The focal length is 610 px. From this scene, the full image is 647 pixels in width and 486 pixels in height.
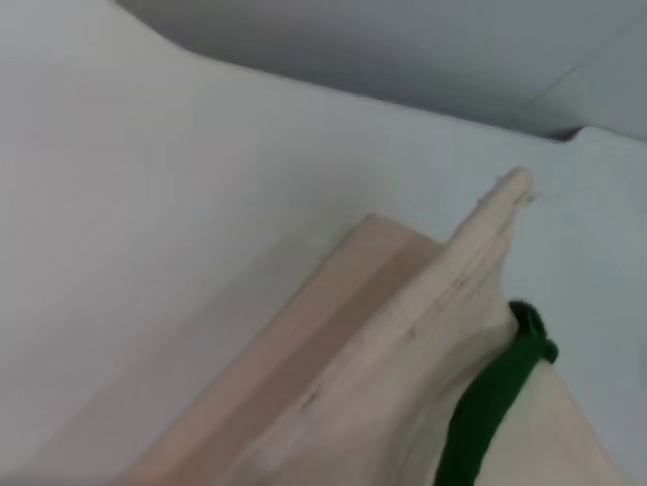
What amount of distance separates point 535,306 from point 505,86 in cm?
16.3

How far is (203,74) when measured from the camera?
0.960 ft

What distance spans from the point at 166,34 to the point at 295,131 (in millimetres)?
84

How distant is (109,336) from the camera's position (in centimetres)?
21.4

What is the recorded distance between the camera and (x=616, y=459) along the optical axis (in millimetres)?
335

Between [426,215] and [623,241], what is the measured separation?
19.9 centimetres

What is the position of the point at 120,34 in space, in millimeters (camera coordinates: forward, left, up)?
(276, 87, 94)

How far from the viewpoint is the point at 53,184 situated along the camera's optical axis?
8.97 inches

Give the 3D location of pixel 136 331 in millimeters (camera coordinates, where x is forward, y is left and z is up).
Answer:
(221, 64, -31)

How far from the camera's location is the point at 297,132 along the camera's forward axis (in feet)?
1.03

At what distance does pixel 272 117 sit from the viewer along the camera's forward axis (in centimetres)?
30.8

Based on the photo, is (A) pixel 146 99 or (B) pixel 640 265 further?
(B) pixel 640 265

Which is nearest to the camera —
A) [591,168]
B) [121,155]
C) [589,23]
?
[121,155]

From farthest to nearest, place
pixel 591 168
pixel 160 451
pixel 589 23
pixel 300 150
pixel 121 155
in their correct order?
1. pixel 591 168
2. pixel 589 23
3. pixel 300 150
4. pixel 121 155
5. pixel 160 451

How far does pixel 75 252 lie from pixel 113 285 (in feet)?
0.06

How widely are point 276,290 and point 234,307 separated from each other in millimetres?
23

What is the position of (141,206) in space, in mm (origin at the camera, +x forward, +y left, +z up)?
(244, 69, 16)

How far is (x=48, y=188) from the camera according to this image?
0.23 meters

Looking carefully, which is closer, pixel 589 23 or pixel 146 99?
pixel 146 99

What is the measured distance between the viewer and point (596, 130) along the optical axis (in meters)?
0.52

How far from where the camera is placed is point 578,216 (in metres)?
0.44

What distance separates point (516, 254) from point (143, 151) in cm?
22.9

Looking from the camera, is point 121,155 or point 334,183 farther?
point 334,183
